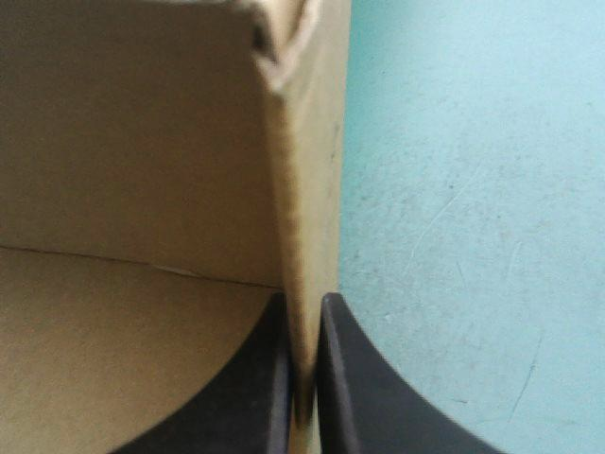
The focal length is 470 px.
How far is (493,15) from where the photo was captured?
37.0 centimetres

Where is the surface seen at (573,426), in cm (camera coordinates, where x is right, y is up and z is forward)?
(11.7, -9.5, 20.2)

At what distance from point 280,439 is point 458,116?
28.5cm

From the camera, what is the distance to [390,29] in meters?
0.37

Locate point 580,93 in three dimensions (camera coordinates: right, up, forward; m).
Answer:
(0.186, 0.075, 0.314)

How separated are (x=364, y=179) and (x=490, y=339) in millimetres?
114

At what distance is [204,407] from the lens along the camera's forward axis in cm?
7.1

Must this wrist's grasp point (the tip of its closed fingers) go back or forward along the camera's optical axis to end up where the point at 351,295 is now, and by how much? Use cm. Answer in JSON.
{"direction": "forward", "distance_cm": 12.3}

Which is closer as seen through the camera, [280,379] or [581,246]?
[280,379]

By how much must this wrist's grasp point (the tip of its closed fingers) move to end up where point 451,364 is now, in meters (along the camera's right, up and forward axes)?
(0.069, -0.043, 0.099)

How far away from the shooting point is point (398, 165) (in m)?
0.29

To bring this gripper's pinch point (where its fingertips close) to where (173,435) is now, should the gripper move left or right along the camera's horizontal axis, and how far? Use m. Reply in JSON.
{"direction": "left", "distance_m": 0.018}

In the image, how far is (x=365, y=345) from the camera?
93mm

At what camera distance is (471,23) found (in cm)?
36.7

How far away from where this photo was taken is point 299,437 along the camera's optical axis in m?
0.11

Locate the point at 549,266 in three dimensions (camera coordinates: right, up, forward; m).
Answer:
(0.129, -0.032, 0.245)

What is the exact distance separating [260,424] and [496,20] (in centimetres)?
38.1

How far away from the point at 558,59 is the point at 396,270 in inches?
8.21

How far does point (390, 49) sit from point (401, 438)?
0.33m

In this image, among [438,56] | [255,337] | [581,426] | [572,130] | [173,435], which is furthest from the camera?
[438,56]

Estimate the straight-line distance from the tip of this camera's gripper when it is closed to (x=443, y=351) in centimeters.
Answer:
12.9

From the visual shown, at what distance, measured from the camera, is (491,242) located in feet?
0.84

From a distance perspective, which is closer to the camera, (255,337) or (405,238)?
(255,337)

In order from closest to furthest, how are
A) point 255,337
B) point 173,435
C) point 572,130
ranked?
point 173,435
point 255,337
point 572,130

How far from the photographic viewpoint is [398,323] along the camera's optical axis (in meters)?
0.23

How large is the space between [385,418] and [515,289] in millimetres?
197
